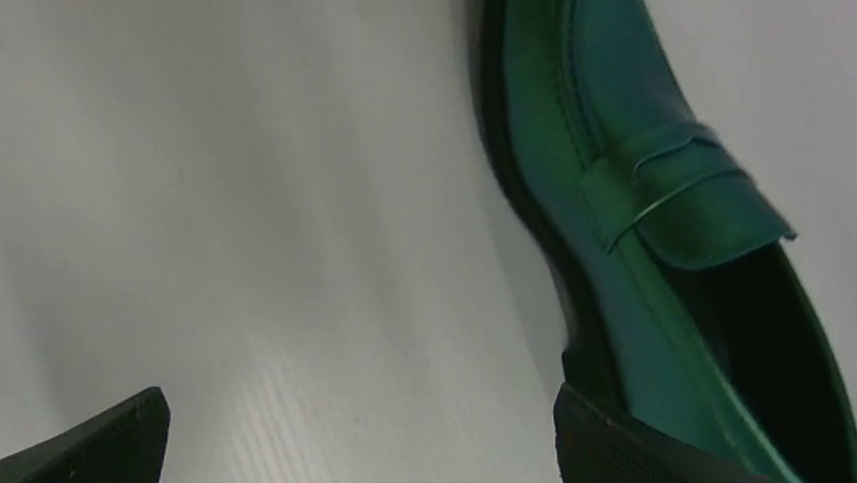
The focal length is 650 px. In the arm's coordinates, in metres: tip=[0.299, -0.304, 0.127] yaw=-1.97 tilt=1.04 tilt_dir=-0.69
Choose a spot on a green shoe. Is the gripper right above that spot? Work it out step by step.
Green shoe: pixel (693, 327)
Where the gripper would land: (228, 392)
Error right in the image ~ 0.162 m
Error up in the image ~ 0.024 m
Image right, in the arm's axes = (cos(yaw), sin(yaw)) = (cos(-1.97), sin(-1.97)) = (-0.389, -0.921)
Image up, in the arm's axes = (-sin(yaw), cos(yaw)) = (0.921, -0.389)
Move = error right * image right + error up * image up = 0.162 * (-0.389, -0.921) + 0.024 * (0.921, -0.389) = (-0.041, -0.159) m
New position = tip + move = (0.299, -0.304) + (-0.041, -0.159) = (0.258, -0.463) m
Distance to move = sqrt((-0.041)**2 + (-0.159)**2) = 0.164 m
Lined up (within 0.02 m)? 0.164 >= 0.02, so no
